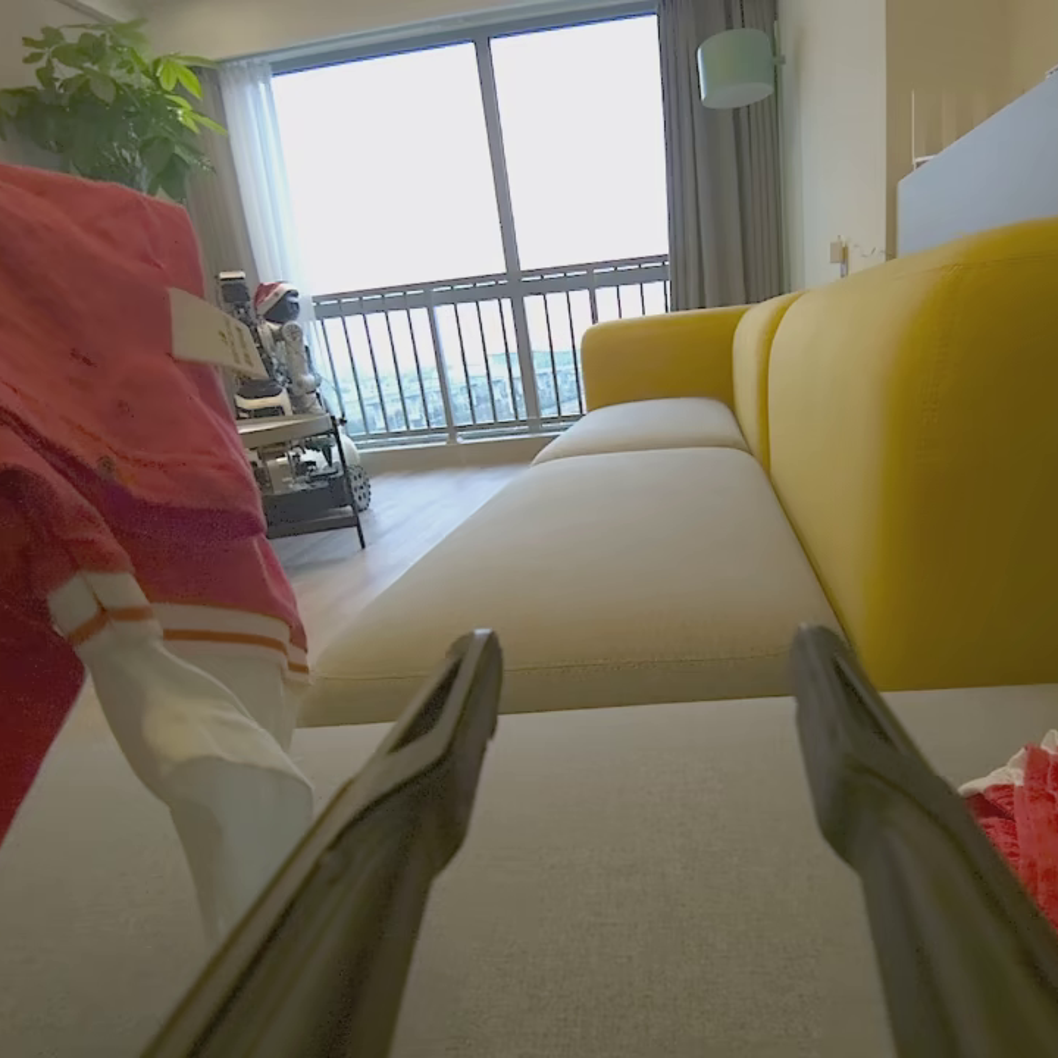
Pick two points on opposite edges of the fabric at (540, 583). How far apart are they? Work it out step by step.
Actual size ~ 51.5 cm
Edge pixels: (378, 595), (806, 566)
Size in pixels = sqrt((806 - 378)**2 + (595 - 566)**2) = 429 px
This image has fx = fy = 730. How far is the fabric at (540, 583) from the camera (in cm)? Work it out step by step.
Depth = focal length * actual size / size in pixels = 730 * 51.5 / 429 = 87.6 cm
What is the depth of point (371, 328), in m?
4.118
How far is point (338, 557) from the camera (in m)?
2.463
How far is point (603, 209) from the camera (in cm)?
379.3
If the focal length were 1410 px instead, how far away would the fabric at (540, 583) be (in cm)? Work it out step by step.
Depth = focal length * actual size / size in pixels = 1410 * 51.5 / 429 = 169.3 cm
